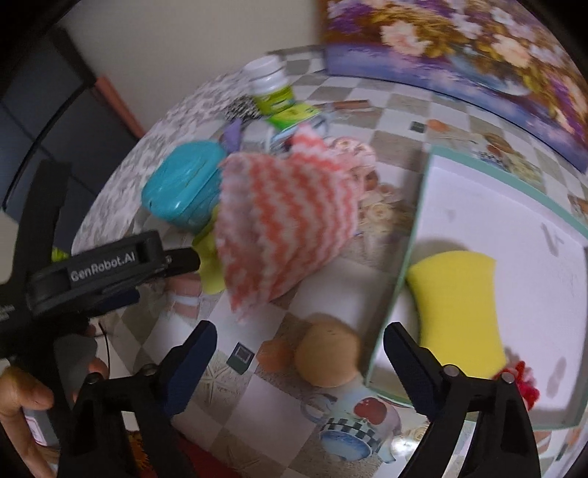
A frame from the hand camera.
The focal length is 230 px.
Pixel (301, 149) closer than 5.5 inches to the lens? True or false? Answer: False
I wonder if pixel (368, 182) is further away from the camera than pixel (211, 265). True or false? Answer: True
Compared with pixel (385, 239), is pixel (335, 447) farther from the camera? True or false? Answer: False
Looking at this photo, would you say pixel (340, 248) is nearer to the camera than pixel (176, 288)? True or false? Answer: True
